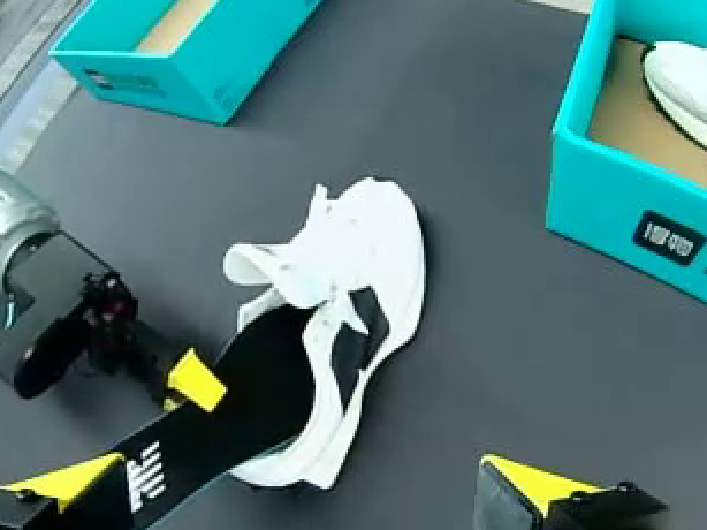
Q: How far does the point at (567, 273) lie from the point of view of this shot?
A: 41 cm.
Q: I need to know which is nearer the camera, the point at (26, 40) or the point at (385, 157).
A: The point at (385, 157).
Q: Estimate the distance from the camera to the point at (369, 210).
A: 43 cm.
